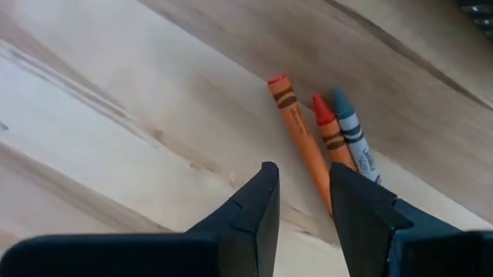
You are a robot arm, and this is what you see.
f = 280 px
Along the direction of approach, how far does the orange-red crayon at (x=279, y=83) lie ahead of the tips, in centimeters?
1.8 cm
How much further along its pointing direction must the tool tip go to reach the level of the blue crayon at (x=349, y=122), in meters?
0.017 m
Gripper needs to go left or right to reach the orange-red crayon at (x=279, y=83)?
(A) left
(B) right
A
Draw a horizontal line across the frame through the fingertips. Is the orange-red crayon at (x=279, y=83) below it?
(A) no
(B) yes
A
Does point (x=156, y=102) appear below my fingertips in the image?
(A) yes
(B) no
B
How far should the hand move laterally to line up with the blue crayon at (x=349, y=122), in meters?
right by 0.018 m
